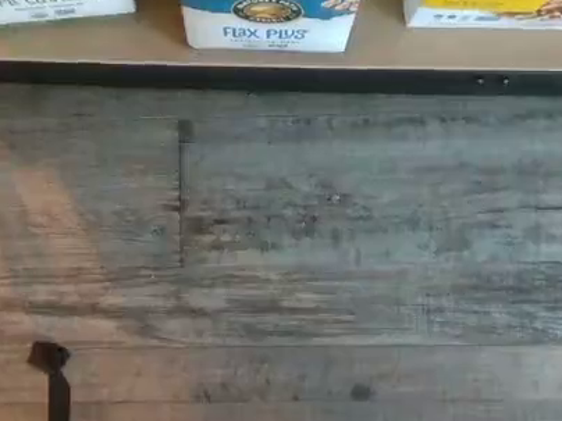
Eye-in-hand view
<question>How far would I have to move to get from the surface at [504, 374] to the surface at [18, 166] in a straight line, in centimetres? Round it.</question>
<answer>46 centimetres.</answer>
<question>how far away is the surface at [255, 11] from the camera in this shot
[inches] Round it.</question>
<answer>23 inches.</answer>
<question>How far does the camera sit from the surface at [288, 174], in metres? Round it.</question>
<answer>0.74 metres.</answer>
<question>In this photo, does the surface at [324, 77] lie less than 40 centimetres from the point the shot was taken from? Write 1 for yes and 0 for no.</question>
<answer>0</answer>
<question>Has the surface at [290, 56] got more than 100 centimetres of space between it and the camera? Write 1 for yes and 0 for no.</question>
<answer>0</answer>
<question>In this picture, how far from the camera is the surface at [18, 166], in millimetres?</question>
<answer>736 millimetres.</answer>
